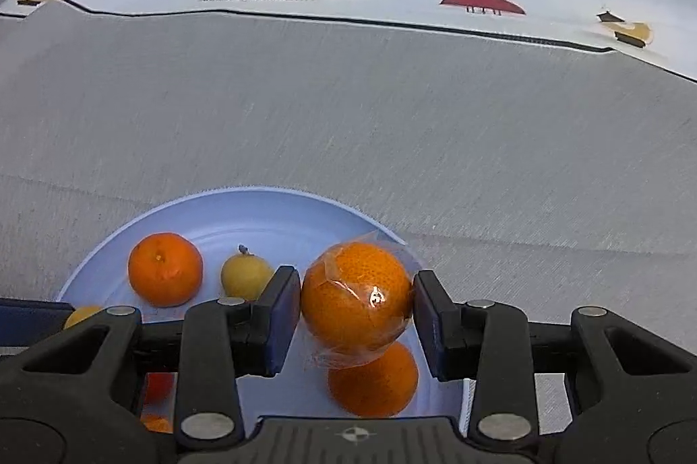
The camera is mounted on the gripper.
Question: Which direction, right or left, would the plastic-wrapped orange at (356,289) need to go to end up on the other side of the yellow fruit at (244,274) as seen by the camera?
(A) left
(B) right
Answer: (A)

Question: In this photo, which way should my eyes move to go from the yellow fruit at (244,274) to the plastic-wrapped orange at (356,289), right or left?
(A) right
(B) left
Answer: (A)

